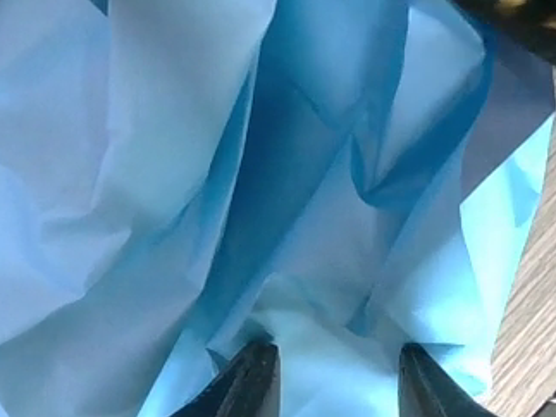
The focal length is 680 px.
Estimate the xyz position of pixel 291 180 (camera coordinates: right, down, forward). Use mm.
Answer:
(3, -5, 129)

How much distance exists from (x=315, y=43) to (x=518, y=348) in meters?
0.122

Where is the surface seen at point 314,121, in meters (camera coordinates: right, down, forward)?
(0.007, -0.016, 0.129)

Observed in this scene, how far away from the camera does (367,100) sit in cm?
12.4

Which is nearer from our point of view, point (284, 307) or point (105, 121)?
point (105, 121)

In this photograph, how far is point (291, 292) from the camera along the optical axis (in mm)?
126

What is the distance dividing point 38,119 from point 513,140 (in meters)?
0.077

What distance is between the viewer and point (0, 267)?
0.102 m

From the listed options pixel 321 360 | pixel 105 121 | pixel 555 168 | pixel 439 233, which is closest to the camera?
pixel 105 121

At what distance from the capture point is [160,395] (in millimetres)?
118

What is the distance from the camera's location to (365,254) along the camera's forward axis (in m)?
0.122

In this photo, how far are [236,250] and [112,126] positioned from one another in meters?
0.043

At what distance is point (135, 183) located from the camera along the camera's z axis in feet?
0.309

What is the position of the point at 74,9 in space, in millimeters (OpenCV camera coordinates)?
(-26, -26, 94)

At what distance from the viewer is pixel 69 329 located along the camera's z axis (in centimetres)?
10.6

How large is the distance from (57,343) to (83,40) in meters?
0.045

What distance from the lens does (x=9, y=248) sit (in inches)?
3.99

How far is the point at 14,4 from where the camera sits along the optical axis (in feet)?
0.327

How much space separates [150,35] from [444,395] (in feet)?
0.224

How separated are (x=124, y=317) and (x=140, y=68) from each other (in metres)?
0.040

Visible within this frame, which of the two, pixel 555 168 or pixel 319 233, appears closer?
pixel 319 233

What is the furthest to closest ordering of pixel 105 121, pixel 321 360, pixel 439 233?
1. pixel 321 360
2. pixel 439 233
3. pixel 105 121

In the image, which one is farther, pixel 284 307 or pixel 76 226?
pixel 284 307
